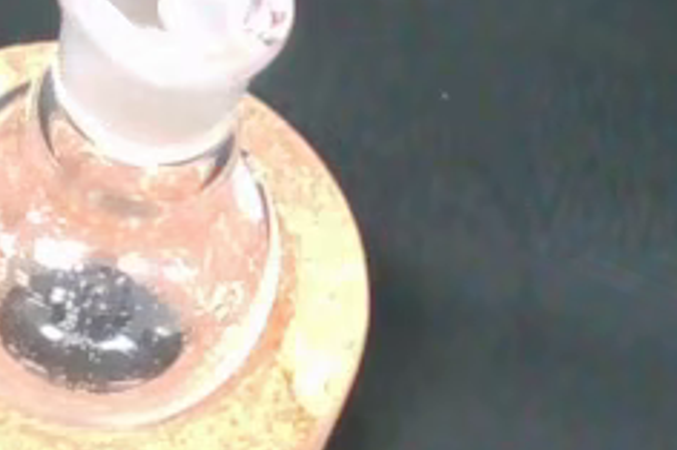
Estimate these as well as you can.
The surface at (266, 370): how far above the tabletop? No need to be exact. 1 inch
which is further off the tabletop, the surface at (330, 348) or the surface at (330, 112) the surface at (330, 348)
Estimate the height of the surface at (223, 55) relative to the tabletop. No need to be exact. 3 inches
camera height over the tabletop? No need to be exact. 10 inches
